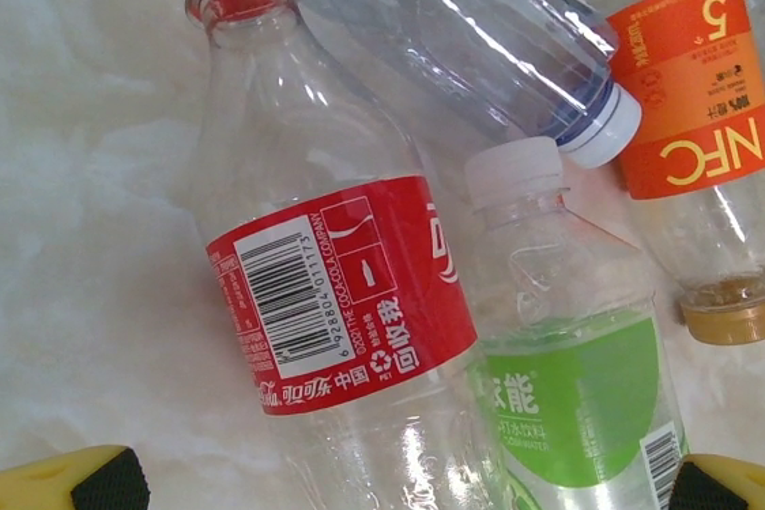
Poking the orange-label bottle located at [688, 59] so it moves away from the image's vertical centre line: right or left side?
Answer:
left
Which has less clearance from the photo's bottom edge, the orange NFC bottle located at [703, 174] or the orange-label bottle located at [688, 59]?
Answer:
the orange NFC bottle
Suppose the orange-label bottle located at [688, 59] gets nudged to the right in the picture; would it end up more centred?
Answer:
no
